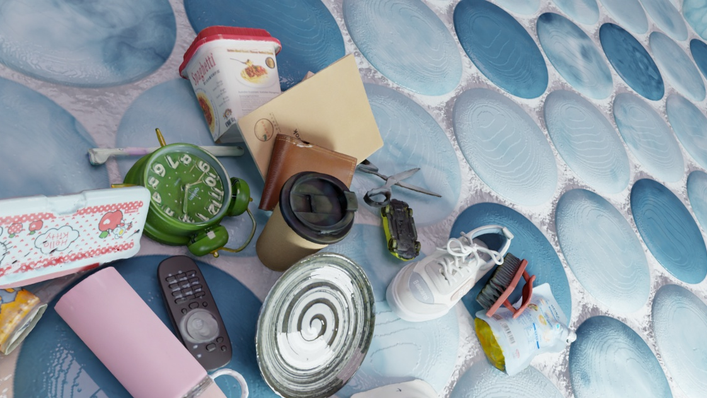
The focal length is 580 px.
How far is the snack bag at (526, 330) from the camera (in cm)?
91.0
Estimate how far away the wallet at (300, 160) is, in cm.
76.2
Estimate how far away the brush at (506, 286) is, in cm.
90.0
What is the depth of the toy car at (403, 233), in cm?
85.1
